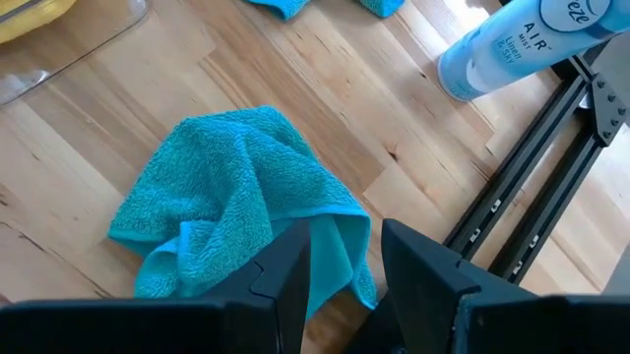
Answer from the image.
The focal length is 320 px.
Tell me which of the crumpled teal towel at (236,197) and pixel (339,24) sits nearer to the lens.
the crumpled teal towel at (236,197)

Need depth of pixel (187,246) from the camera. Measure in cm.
20.3 cm

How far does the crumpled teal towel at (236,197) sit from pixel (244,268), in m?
0.140 m

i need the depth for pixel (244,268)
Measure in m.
0.069 m

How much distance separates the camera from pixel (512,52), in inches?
9.5 in

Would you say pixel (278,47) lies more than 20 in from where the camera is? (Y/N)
N

